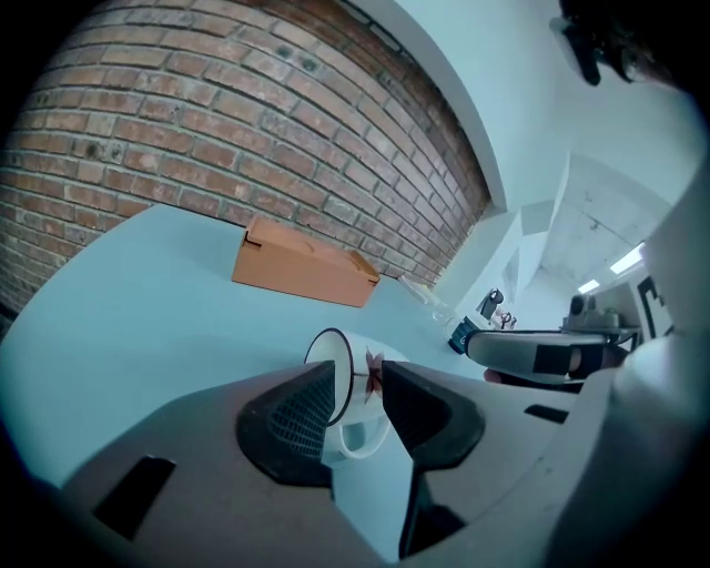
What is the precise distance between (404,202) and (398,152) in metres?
0.169

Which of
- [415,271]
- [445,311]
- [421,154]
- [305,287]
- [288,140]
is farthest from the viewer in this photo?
[415,271]

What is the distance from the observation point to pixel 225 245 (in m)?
0.262

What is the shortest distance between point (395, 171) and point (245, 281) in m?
0.515

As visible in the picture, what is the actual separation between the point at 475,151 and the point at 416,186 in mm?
321

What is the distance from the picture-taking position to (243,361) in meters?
0.131

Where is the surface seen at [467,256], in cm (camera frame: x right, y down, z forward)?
(62.7, -14.2, 84.9)

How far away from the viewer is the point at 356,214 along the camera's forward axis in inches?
19.53

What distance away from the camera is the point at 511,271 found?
1626 mm

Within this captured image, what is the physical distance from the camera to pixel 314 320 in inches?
9.32

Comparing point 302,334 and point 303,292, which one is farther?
point 303,292

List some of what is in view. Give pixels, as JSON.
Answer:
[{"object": "cup", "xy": [356, 361]}]

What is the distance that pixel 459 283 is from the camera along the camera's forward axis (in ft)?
2.823

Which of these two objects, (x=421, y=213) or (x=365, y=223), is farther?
(x=421, y=213)

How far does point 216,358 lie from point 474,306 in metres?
1.306

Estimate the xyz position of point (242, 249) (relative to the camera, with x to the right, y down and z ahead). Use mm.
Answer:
(-145, -41, 185)

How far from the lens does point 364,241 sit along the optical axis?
566mm

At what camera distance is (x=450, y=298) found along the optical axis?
88.0cm
